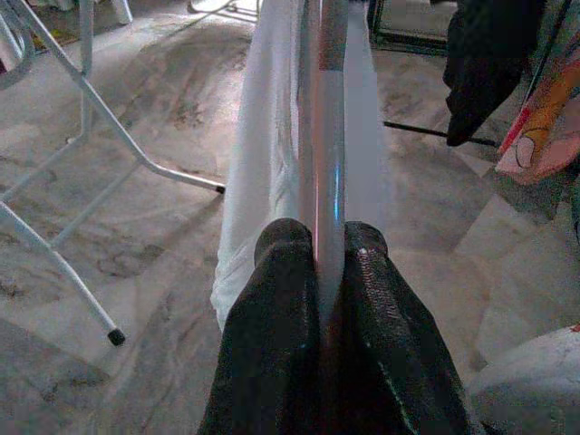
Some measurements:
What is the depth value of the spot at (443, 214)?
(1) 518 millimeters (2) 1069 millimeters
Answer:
2
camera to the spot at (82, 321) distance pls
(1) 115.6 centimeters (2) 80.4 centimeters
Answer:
2
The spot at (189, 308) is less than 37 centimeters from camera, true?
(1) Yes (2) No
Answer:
2
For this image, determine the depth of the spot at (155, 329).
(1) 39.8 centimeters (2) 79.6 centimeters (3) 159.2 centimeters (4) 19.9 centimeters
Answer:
2
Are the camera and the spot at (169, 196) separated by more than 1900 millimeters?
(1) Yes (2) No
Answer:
2
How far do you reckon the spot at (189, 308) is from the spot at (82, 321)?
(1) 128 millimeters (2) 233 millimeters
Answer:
2
